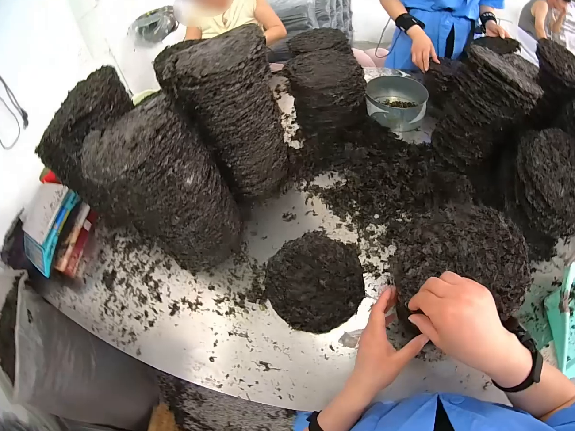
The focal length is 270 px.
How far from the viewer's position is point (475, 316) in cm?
21.1

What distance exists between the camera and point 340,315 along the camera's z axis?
491 mm

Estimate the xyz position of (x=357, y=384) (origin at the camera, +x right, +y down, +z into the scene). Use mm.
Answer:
(81, 221, 298)

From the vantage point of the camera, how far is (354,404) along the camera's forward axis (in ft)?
0.962

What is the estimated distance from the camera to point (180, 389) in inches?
44.01

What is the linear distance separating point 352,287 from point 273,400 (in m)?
0.282

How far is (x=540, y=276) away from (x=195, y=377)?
0.814m

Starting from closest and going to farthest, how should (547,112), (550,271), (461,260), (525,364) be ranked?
(525,364)
(461,260)
(550,271)
(547,112)

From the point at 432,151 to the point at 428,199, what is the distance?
171mm

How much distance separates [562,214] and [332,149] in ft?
1.926

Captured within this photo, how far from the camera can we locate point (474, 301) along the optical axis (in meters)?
0.220

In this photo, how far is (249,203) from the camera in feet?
2.294

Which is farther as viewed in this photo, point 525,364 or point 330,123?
point 330,123

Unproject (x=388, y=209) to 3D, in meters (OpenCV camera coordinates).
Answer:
(0.234, -0.014, 0.604)

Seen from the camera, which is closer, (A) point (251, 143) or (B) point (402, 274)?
(B) point (402, 274)

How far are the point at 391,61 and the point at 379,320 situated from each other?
1.141 metres

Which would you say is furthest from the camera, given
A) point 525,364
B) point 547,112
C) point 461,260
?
point 547,112

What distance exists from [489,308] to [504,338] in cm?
3.9

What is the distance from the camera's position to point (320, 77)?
2.088ft

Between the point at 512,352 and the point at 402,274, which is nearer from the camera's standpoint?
the point at 512,352

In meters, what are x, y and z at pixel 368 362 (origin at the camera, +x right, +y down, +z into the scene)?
(0.095, 0.188, 0.299)

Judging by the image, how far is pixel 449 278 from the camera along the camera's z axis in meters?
0.257

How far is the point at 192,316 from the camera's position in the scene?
572mm
